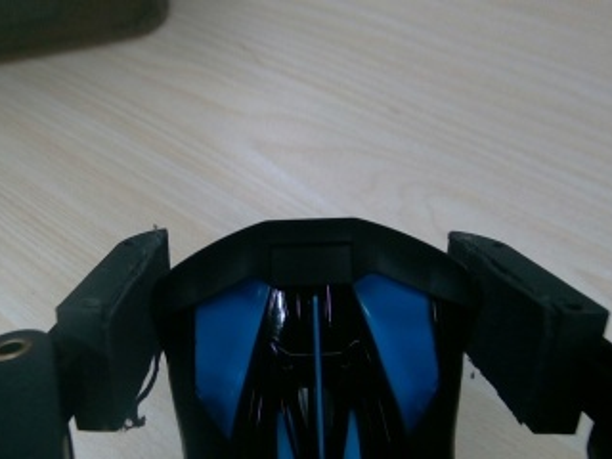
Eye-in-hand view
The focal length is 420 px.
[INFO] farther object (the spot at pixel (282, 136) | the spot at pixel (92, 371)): the spot at pixel (282, 136)
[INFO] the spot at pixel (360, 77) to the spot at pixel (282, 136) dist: 6 cm
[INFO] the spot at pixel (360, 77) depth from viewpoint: 24 cm
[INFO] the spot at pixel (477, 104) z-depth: 23 cm
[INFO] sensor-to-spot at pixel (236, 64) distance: 24 cm
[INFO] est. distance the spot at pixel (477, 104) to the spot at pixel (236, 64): 14 cm
